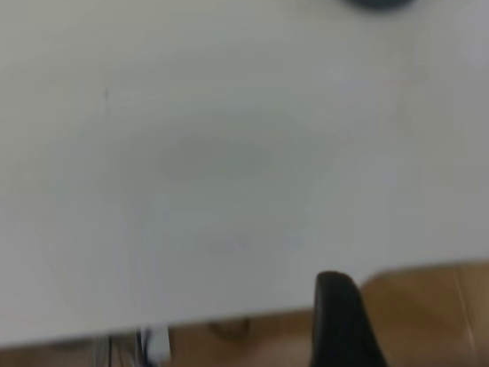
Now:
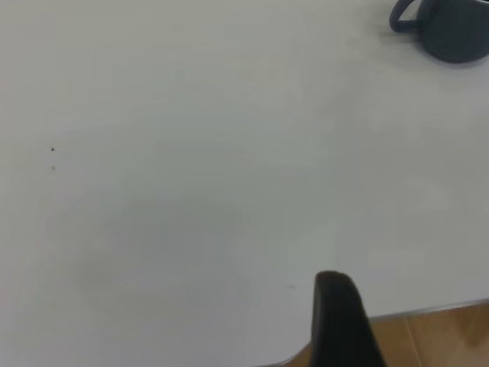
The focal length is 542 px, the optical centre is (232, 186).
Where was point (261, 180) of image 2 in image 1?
[314, 121]
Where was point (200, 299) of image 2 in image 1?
[251, 239]
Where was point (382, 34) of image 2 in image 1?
out of view
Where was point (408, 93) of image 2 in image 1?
[476, 26]
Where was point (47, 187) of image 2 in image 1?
[101, 125]
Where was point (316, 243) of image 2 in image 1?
[369, 187]
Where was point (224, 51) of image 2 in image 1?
out of view
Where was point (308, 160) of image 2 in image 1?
[364, 99]
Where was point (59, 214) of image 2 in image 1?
[113, 153]
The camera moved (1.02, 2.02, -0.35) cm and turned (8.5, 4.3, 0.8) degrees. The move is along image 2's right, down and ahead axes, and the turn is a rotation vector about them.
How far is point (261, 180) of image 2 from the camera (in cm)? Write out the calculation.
In image 1: (314, 121)
Lens distortion: small
Without the rotation = (314, 121) rotated by (-8.5, -4.3, -0.8) degrees = (272, 201)
Disparity in y = 201 − 180 = 21 px
Pixels from centre = 201 − 186 = 15 px
Depth = (focal length × move down − pixels from centre × move ahead) / disparity = (542 × 2.02 − 15 × (-0.35)) / 21 = (1094.84 − (-5.25)) / 21 = 1100.09 / 21 = 52.4 cm
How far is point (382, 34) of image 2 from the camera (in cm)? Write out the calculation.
In image 1: out of view, so can't triangulate
Depth by eye ≈ 60.8 cm
